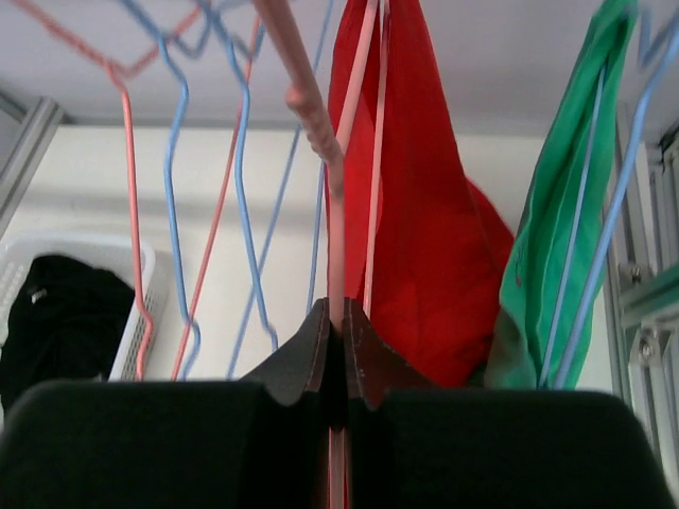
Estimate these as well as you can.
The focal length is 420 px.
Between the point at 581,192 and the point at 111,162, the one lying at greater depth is the point at 111,162.
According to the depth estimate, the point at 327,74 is 62 cm from the camera.
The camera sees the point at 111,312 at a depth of 57 cm.
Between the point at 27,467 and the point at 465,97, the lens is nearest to the point at 27,467.
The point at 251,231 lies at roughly 66 cm from the camera.
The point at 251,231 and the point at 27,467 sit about 65 cm from each other.
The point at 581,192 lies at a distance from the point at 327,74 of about 42 cm.
